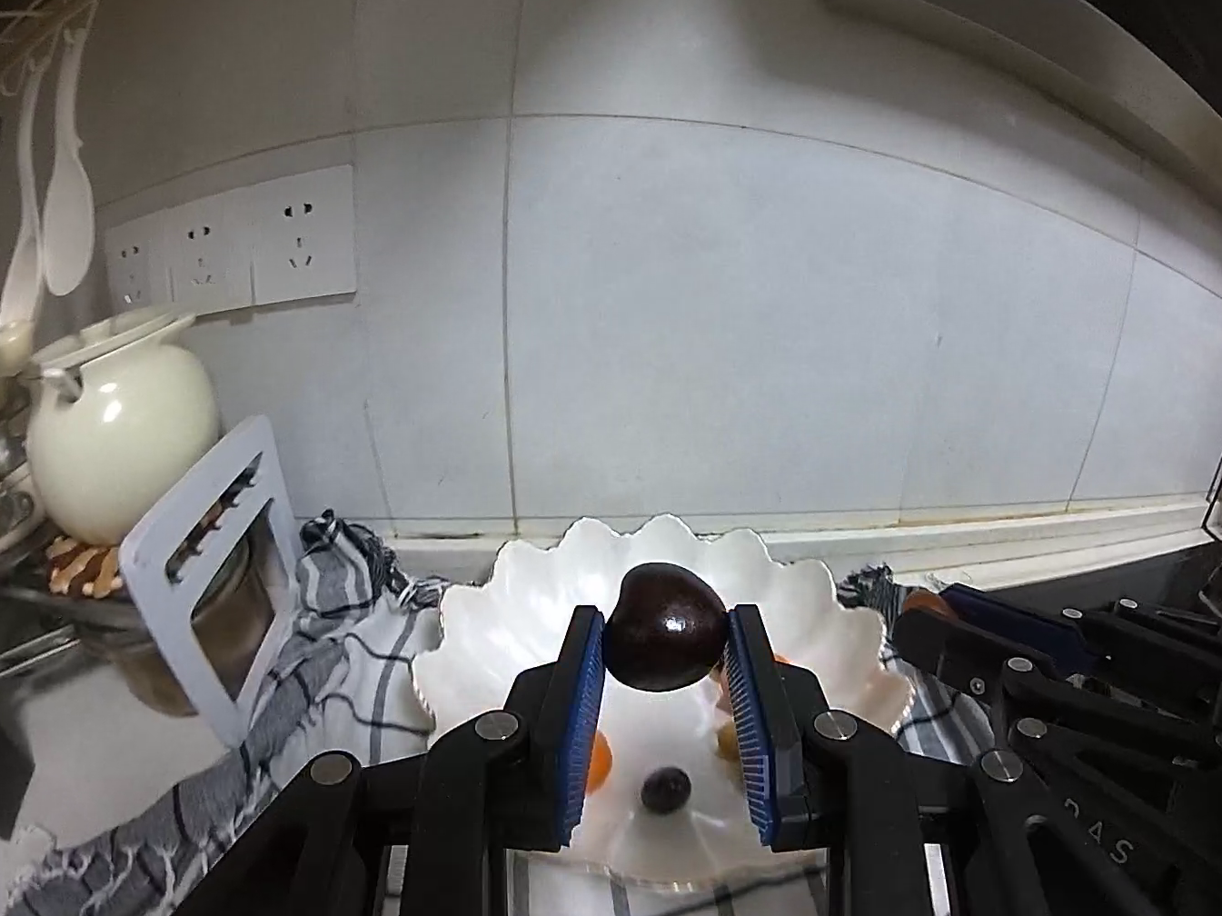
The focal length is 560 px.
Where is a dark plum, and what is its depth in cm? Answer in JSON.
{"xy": [667, 630], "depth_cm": 11.4}
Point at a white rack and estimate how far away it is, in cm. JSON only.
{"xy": [213, 562], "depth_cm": 25.4}
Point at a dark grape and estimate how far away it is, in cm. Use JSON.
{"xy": [667, 791], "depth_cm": 26.7}
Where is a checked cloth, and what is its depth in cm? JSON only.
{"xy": [344, 662], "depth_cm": 33.0}
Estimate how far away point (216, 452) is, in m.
0.268
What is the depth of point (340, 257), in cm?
31.5
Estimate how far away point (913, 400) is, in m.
0.437
